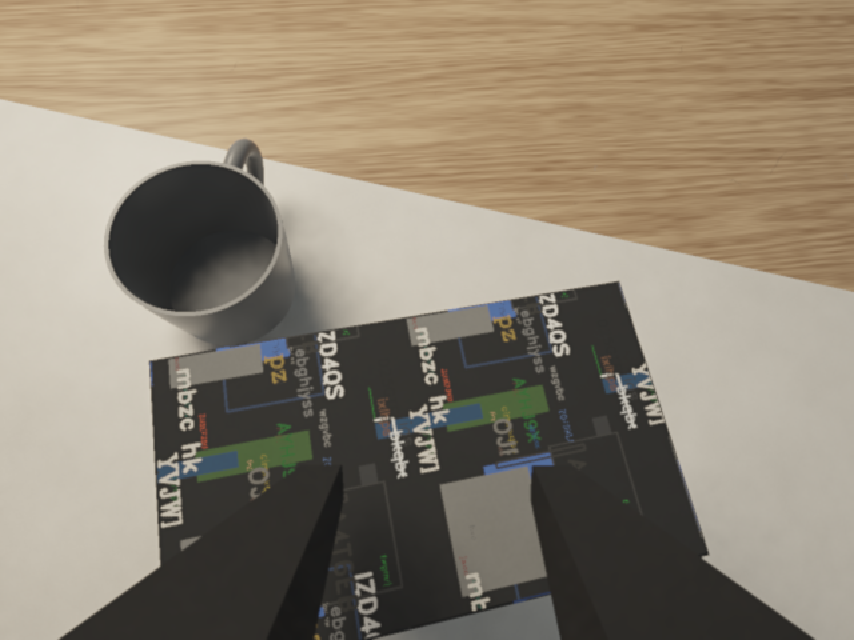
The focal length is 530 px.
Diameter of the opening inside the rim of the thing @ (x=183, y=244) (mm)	76
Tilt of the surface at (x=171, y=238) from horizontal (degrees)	86
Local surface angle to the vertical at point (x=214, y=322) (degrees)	3
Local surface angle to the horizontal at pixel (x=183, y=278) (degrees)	0
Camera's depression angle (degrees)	72
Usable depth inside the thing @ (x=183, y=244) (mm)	62
